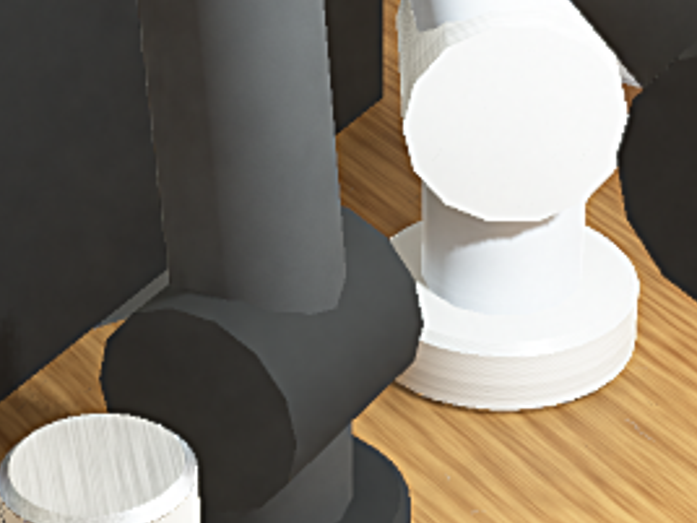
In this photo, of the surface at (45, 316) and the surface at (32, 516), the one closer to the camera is the surface at (32, 516).
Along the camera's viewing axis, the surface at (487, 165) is 43.9 inches out.
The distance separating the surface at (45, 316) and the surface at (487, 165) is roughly 8.2 inches.
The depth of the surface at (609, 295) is 46.6 inches.
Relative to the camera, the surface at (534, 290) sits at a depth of 45.9 inches.
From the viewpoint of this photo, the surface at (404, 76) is 44.5 inches away.
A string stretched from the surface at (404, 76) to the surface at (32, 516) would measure 11.6 inches.
